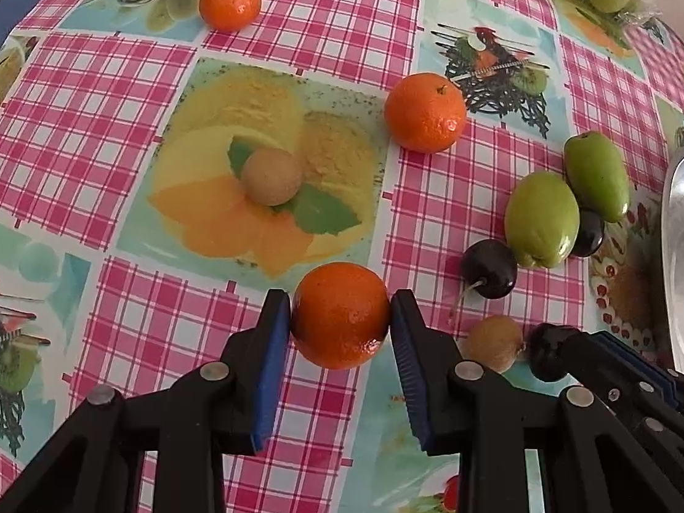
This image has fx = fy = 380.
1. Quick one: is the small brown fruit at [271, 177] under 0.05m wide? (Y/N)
Y
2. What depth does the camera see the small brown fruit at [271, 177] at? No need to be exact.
Approximately 15cm
